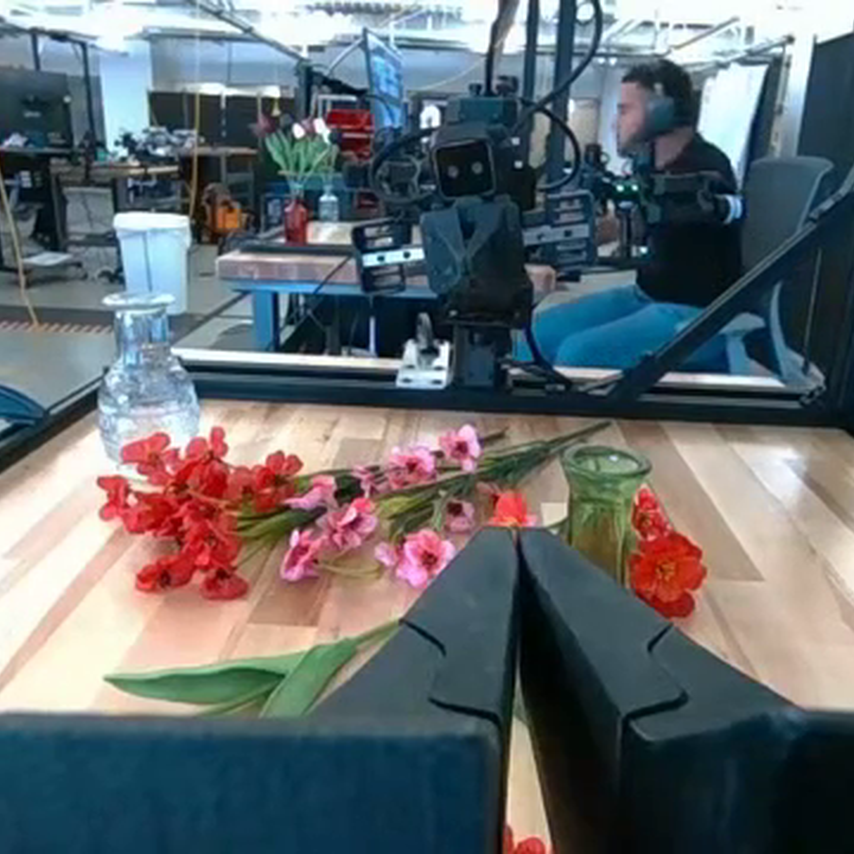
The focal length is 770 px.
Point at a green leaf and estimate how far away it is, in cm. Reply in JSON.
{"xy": [217, 684], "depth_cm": 34.4}
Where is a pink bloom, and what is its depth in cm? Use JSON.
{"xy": [428, 549], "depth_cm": 45.7}
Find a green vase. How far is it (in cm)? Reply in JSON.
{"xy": [606, 473], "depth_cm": 30.6}
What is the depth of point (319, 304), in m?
1.87
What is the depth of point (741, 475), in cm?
63.3
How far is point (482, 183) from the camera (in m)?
0.58
